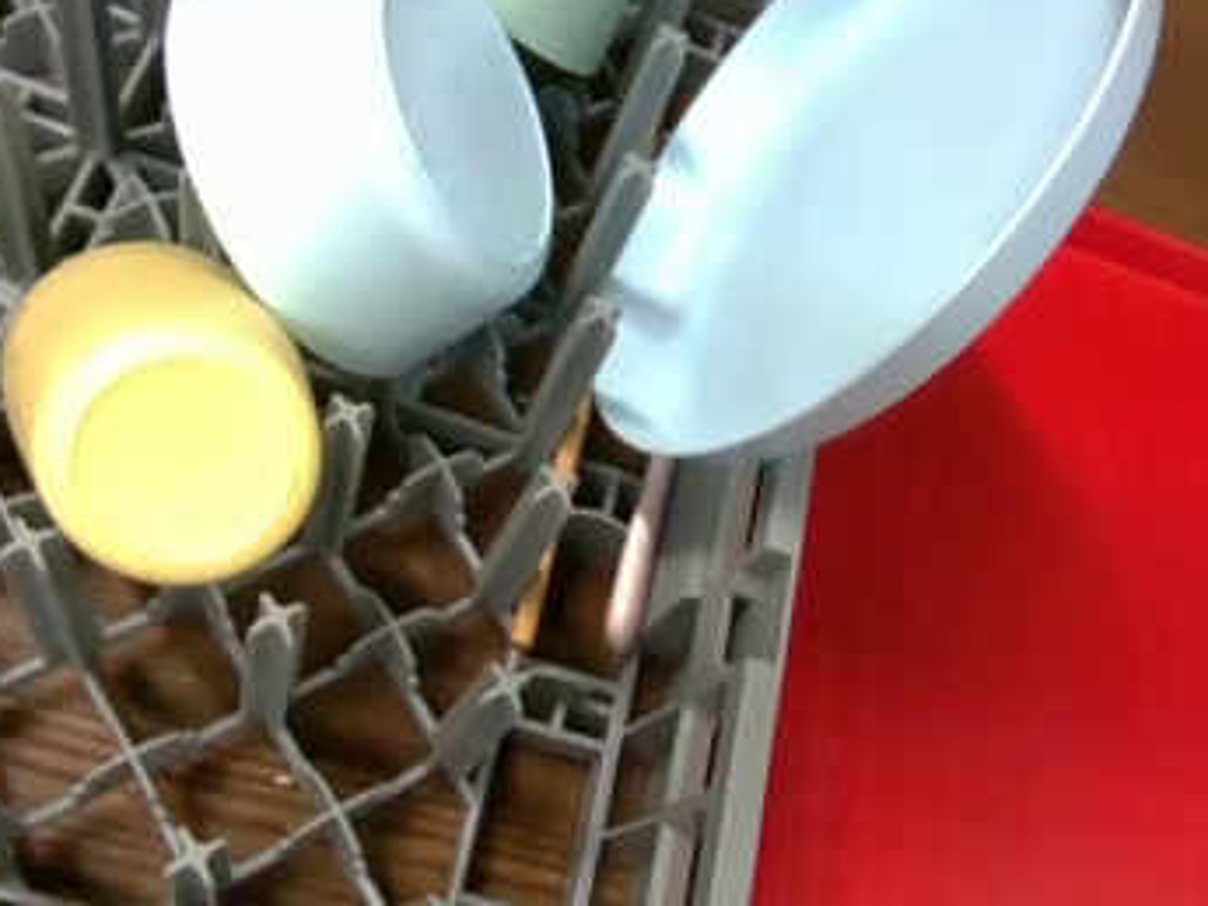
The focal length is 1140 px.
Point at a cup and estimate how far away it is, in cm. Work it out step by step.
Location: (152, 369)
Edge pixels: (29, 471), (294, 353)
Apparent span = sqrt((294 - 29)^2 + (471 - 353)^2) = 290 px
True span ≈ 5.8 cm
Depth = focal length * true span / apparent span = 1140 * 5.8 / 290 = 22.8 cm
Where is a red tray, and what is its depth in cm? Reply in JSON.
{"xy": [1118, 736], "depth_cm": 41.8}
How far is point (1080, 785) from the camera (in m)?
0.405
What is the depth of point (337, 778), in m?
0.327
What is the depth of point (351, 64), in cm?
25.7
